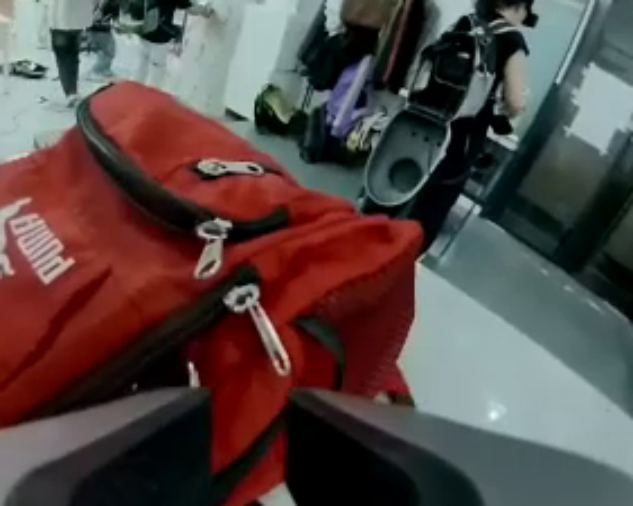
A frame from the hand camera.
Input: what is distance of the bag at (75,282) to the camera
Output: The camera is 5.9 inches from the bag at (75,282).
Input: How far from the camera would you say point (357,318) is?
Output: The depth is 8.6 inches.
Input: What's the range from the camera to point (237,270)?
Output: The camera is 6.5 inches from point (237,270).
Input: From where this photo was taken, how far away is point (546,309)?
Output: About 82.8 inches from the camera.
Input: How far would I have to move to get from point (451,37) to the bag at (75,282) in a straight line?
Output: I'd say 61.5 inches.
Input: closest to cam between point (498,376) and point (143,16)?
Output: point (498,376)
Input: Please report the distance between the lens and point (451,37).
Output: Approximately 48.3 inches.
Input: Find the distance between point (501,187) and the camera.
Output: Point (501,187) sits about 107.1 inches away.
